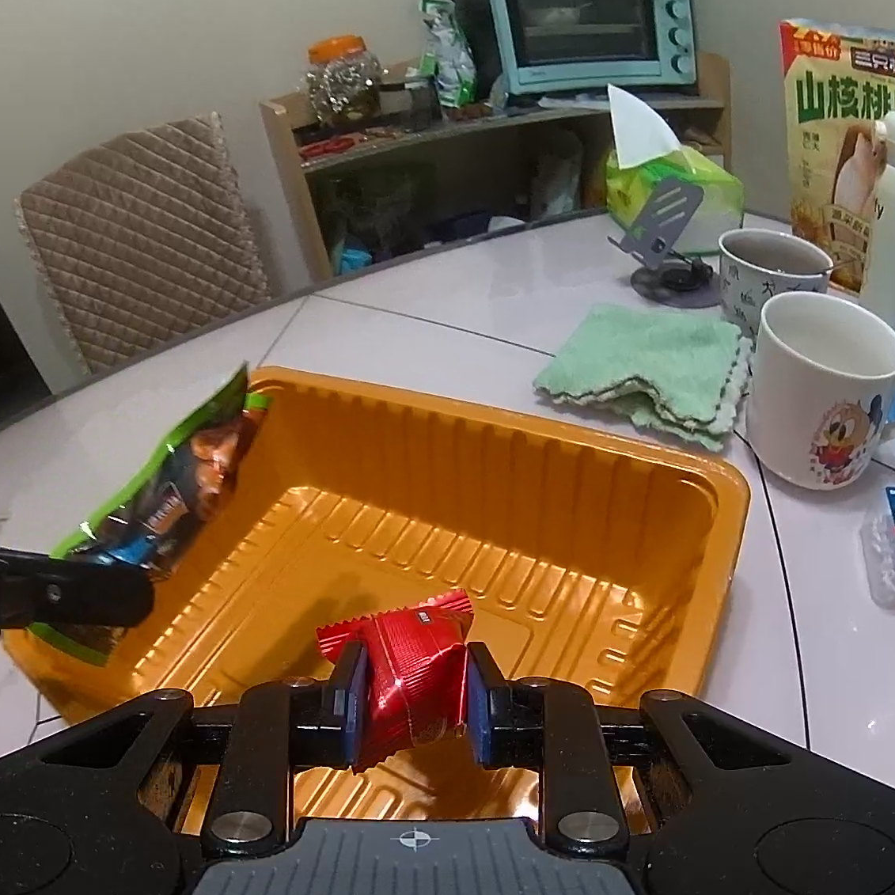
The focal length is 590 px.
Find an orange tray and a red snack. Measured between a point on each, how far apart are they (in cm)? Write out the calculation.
Orange tray: pixel (593, 551), depth ≈ 25.9 cm
Red snack: pixel (417, 697), depth ≈ 12.1 cm
Offset across the image ≈ 8.3 cm
Depth offset = 25.9 - 12.1 = 13.8 cm
Total distance = √(offset across the image² + depth offset²) = √(8.3² + 13.8²) = 16.1 cm
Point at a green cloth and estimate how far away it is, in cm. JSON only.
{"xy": [673, 372], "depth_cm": 32.1}
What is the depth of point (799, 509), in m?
0.269
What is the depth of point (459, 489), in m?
0.286
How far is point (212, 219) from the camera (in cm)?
95.1
